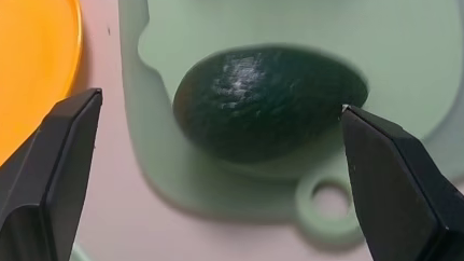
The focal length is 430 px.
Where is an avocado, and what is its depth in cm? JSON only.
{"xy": [249, 104], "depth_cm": 17.7}
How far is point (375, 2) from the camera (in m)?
0.235
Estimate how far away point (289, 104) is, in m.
0.177
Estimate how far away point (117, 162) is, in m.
0.260
